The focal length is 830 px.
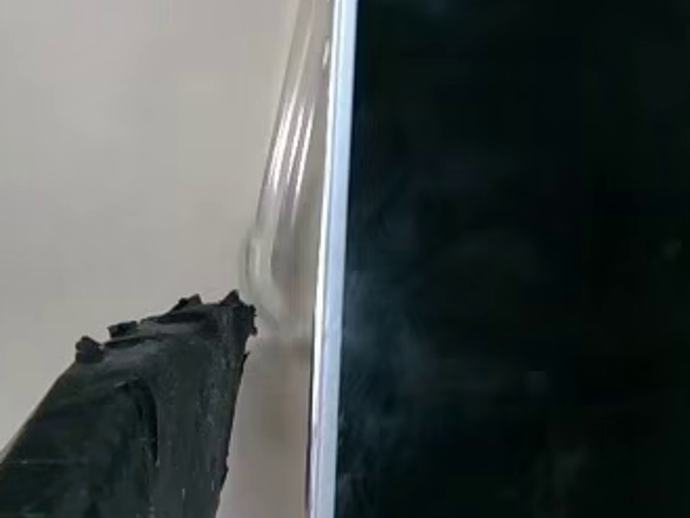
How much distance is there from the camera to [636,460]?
95 millimetres

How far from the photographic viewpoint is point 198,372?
8.6 centimetres

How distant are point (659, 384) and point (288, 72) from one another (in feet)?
0.230

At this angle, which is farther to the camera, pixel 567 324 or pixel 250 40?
pixel 250 40

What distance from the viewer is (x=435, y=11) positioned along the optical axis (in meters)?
0.113

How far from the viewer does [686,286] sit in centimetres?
10.0

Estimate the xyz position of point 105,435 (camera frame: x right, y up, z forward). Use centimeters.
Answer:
(-1.9, -1.4, 6.8)

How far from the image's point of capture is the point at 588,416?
0.097 meters

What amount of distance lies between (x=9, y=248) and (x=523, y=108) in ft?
0.246

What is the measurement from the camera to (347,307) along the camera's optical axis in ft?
0.337

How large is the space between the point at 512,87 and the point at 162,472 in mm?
66

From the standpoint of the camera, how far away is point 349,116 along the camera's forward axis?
11.0 cm

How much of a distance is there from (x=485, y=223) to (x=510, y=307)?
11mm

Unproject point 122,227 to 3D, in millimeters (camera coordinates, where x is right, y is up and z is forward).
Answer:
(-32, 4, 123)

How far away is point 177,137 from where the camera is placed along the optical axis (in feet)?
0.412

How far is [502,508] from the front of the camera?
0.310 feet

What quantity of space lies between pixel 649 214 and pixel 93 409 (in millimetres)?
70

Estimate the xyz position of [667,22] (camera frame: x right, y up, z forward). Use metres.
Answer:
(0.044, 0.033, 0.109)

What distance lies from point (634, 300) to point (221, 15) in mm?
76
